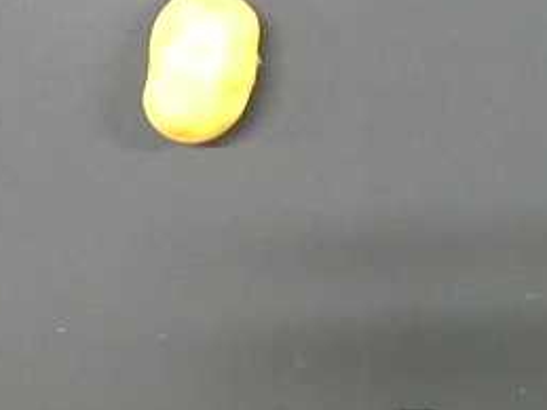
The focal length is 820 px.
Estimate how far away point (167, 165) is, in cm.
53.0
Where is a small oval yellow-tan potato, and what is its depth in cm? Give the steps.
Position in the image: (208, 30)
Endpoints: (150, 58), (257, 70)
Span in the image = √((257 − 150)² + (70 − 58)²) = 108 px
Physical span ≈ 6.3 cm
Depth = focal length × physical span ÷ span in the image = 820 × 6.3 ÷ 108 = 47.8 cm
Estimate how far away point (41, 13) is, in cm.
51.9
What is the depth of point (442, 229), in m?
0.529
